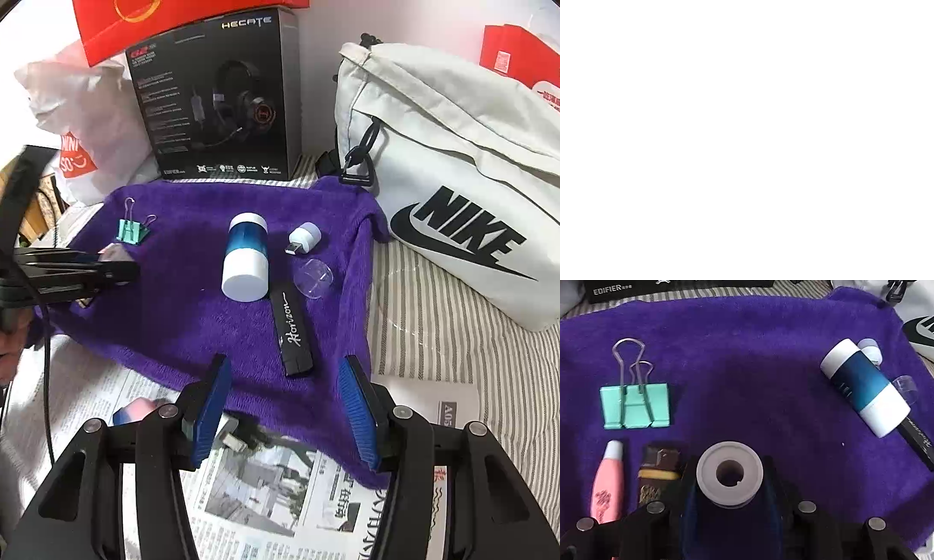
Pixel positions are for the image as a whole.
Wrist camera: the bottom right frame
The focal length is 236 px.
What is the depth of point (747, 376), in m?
0.169
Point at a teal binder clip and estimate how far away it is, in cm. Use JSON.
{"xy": [636, 405], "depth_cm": 13.1}
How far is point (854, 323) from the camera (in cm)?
20.4
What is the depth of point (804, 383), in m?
0.175
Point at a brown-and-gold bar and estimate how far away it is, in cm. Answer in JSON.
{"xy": [659, 478], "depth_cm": 11.5}
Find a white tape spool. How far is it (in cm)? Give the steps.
Position in the image: (730, 474)
Endpoints: (703, 453), (756, 493)
Span in pixels = √((756 - 703)² + (493 - 453)²) = 66 px
Physical span ≈ 2.9 cm
Depth = focal length · physical span / span in pixels = 236 · 2.9 / 66 = 10.4 cm
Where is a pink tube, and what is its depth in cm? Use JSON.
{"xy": [607, 489], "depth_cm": 10.5}
